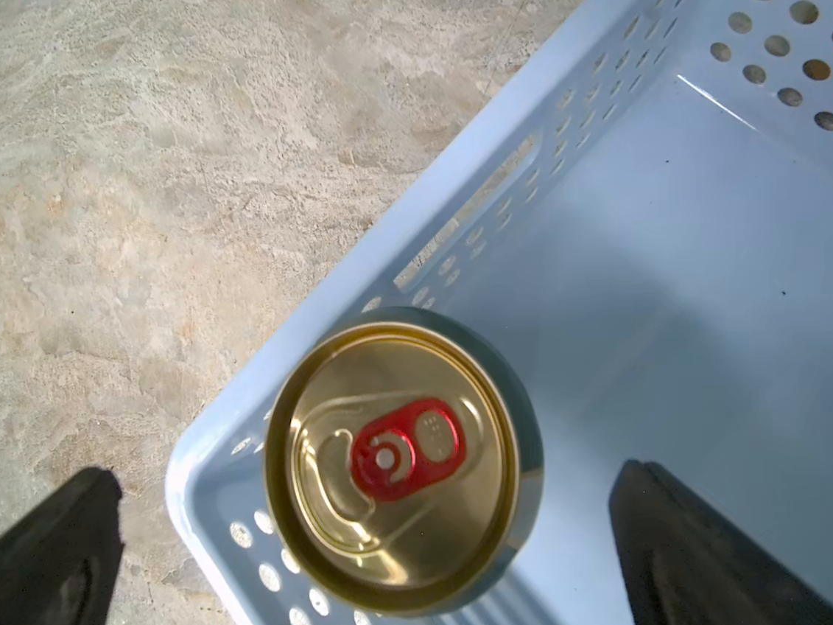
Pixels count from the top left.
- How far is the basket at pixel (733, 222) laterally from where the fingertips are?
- right 149 millimetres
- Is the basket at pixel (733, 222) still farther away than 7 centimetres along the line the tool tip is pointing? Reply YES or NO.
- YES
